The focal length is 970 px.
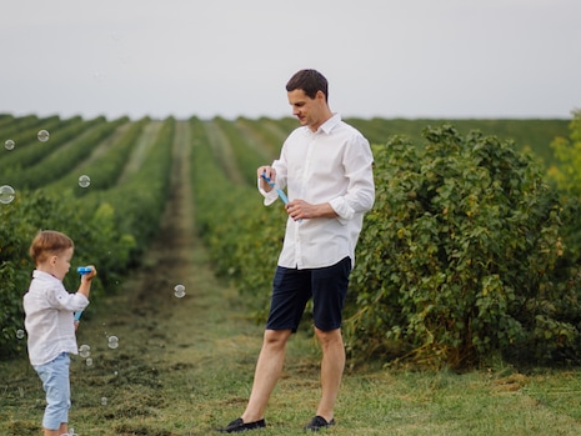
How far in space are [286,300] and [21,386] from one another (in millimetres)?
3259

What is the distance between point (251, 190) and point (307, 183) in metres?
21.4

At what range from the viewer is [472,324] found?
8.39 metres

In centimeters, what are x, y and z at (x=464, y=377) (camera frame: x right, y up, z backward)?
(147, -135, -818)

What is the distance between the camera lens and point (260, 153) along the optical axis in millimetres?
63066

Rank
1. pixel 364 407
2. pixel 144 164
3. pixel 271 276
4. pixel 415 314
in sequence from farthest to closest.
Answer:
pixel 144 164 > pixel 271 276 > pixel 415 314 > pixel 364 407

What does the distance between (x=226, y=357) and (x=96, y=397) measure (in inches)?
105

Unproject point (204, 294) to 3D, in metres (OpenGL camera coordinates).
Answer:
(-1.67, -1.47, -18.65)

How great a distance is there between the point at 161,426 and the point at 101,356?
3914 millimetres

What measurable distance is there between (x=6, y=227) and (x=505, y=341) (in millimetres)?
5413

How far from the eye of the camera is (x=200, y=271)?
78.1 feet

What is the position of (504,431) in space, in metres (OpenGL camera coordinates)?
(1.31, -1.31, -5.95)

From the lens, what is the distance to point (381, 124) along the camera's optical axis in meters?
72.2

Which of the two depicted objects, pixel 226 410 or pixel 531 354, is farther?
pixel 531 354

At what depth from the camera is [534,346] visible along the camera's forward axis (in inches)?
344

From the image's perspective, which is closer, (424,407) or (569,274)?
(424,407)

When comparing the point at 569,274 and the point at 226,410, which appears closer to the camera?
the point at 226,410

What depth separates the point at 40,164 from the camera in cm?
4926

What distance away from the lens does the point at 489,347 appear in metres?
8.56

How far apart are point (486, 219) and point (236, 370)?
288 cm

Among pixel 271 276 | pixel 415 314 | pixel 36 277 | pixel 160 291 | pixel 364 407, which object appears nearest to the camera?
pixel 36 277

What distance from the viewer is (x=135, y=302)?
17.0 meters

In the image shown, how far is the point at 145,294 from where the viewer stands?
18.6 meters
